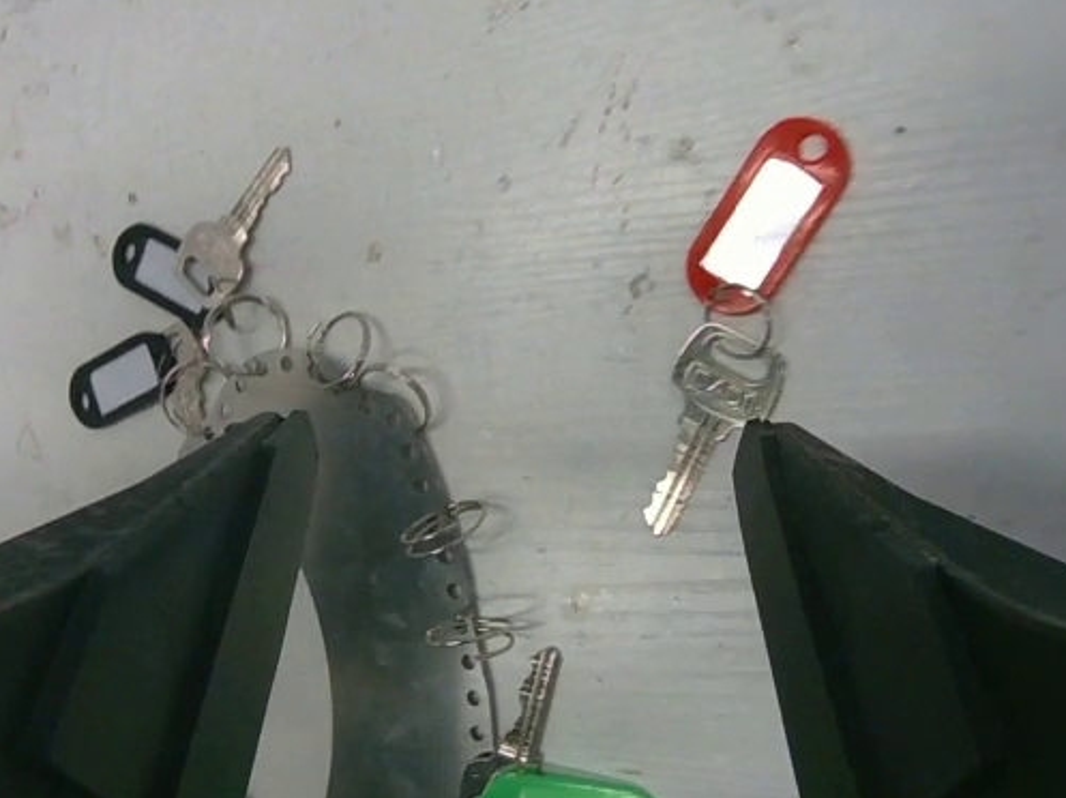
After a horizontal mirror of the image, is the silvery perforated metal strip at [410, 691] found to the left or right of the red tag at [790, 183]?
right
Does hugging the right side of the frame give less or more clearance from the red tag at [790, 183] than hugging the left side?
less
